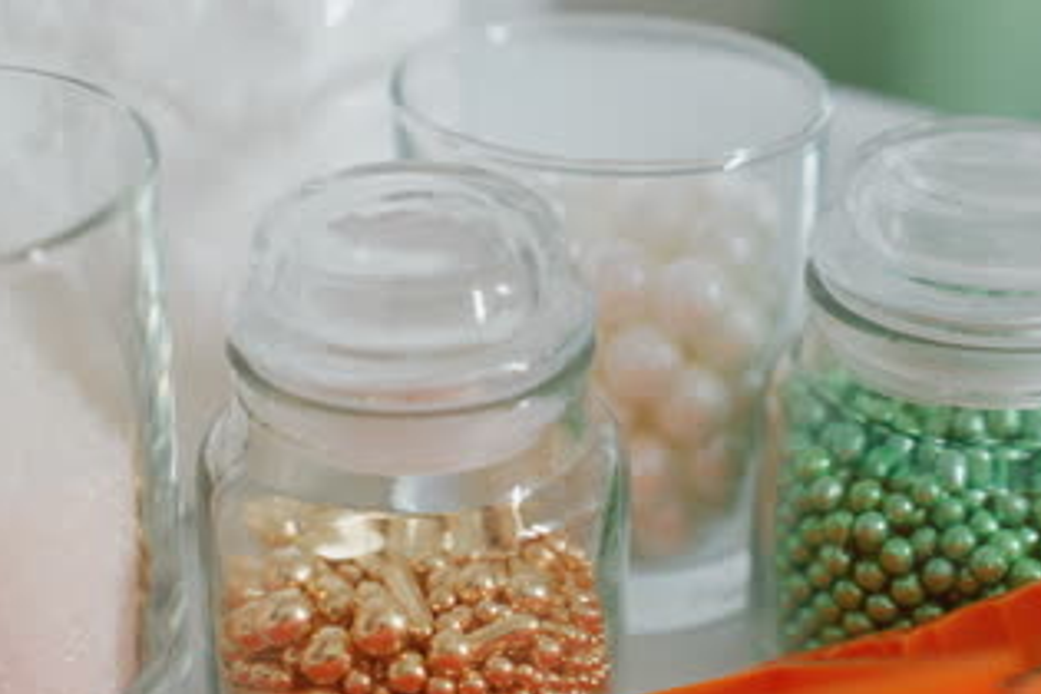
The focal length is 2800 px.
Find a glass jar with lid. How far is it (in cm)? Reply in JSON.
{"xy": [408, 470], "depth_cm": 35.7}
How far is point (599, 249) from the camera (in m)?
0.403
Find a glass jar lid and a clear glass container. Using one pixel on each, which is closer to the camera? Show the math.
Glass jar lid: pixel (411, 292), depth ≈ 35.1 cm
Clear glass container: pixel (652, 242), depth ≈ 40.5 cm
Depths: 35.1 < 40.5
Closer to the camera: glass jar lid
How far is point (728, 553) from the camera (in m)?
0.421
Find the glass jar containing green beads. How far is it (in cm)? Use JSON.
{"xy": [960, 385], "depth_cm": 37.0}
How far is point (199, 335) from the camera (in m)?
0.408
